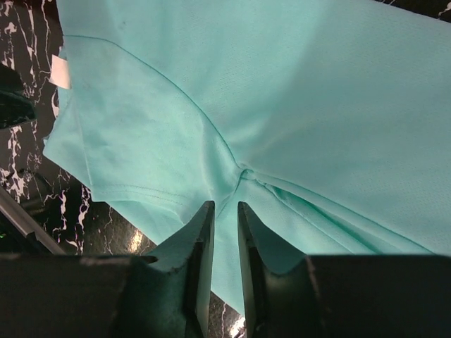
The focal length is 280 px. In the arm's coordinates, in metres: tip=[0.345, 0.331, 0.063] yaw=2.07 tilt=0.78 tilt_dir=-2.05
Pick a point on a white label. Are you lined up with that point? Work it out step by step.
White label: pixel (60, 77)
Spot straight below the gripper: (255, 187)
Error right in the image ≈ -0.181 m
Error up in the image ≈ 0.078 m
Image right, in the arm's axes = (cos(yaw), sin(yaw)) = (cos(2.07), sin(2.07)) = (-0.479, 0.878)
Image up, in the arm's axes = (-sin(yaw), cos(yaw)) = (-0.878, -0.479)
Move = error right × image right + error up × image up = -0.181 × (-0.479, 0.878) + 0.078 × (-0.878, -0.479) = (0.018, -0.196) m
New position = tip + move = (0.345, 0.331) + (0.018, -0.196) = (0.363, 0.135) m
Length of the move = √(0.018² + (-0.196)²) = 0.197 m
Lined up (within 0.02 m)? 0.197 ≥ 0.02, so no
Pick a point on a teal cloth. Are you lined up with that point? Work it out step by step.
Teal cloth: pixel (303, 109)
Spot straight below the gripper: (255, 187)
Error right in the image ≈ 0.031 m
Error up in the image ≈ 0.051 m
Image right, in the arm's axes = (cos(yaw), sin(yaw)) = (cos(2.07), sin(2.07)) = (-0.479, 0.878)
Image up, in the arm's axes = (-sin(yaw), cos(yaw)) = (-0.878, -0.479)
Move = error right × image right + error up × image up = 0.031 × (-0.479, 0.878) + 0.051 × (-0.878, -0.479) = (-0.060, 0.003) m
New position = tip + move = (0.345, 0.331) + (-0.060, 0.003) = (0.285, 0.334) m
Length of the move = √((-0.060)² + 0.003²) = 0.060 m
Lined up (within 0.02 m)? 0.060 ≥ 0.02, so no
